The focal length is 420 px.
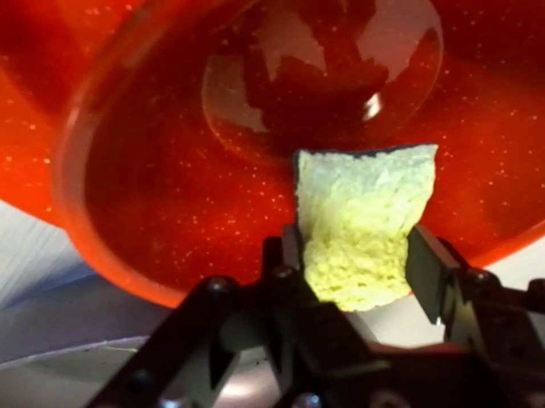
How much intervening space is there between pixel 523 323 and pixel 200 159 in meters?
0.124

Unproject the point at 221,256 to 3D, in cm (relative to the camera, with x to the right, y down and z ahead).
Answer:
(-2.3, 2.4, 18.5)

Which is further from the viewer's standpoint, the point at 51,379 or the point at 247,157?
the point at 51,379

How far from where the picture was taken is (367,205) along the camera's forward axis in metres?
0.155

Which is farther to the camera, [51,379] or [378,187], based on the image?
[51,379]

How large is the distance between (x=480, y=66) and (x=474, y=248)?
0.077 m

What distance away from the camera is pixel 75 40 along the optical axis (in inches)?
4.73

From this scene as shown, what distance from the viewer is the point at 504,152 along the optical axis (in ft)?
0.574

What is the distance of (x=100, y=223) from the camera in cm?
13.8

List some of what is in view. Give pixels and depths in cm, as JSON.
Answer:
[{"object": "sponge", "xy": [367, 198], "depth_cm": 15.4}]

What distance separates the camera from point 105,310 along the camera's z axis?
19.5 centimetres

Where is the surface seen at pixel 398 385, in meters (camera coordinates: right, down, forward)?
(0.024, 0.035, 0.080)

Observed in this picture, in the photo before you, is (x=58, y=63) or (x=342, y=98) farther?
(x=342, y=98)

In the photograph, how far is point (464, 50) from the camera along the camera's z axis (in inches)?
6.31

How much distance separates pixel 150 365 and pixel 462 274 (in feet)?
0.303

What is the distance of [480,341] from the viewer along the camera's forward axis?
0.091m

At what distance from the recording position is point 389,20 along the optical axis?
15.0 cm

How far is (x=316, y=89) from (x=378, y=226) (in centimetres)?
6.1
